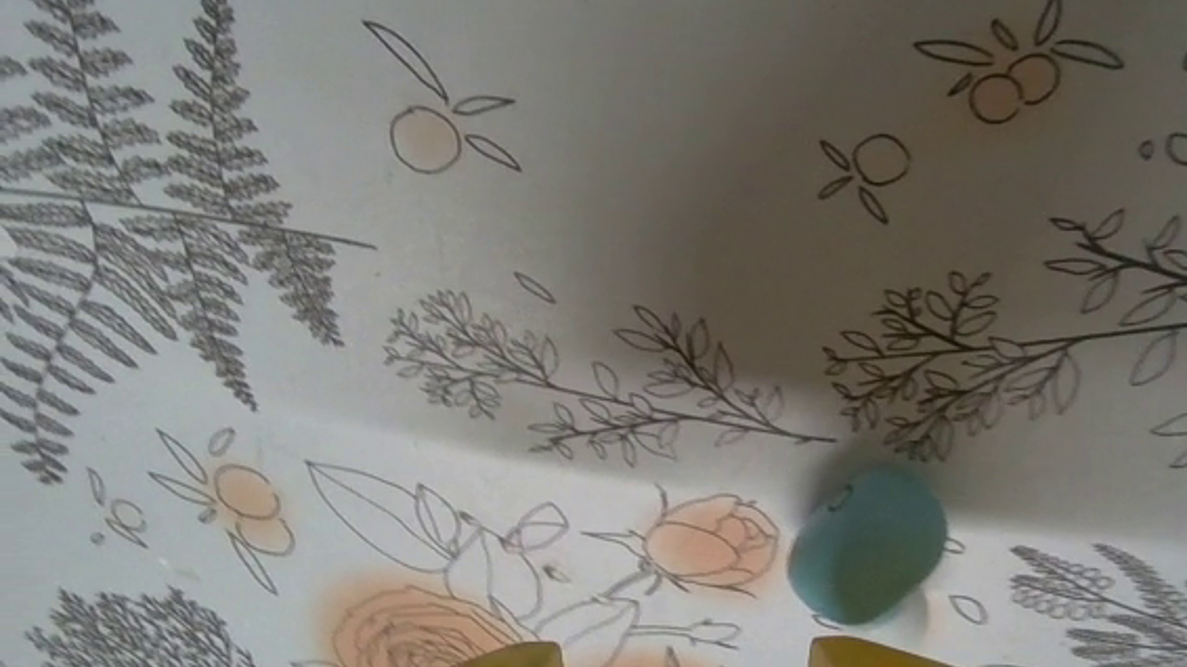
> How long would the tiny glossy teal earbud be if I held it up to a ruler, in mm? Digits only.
21
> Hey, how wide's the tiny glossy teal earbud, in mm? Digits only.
15
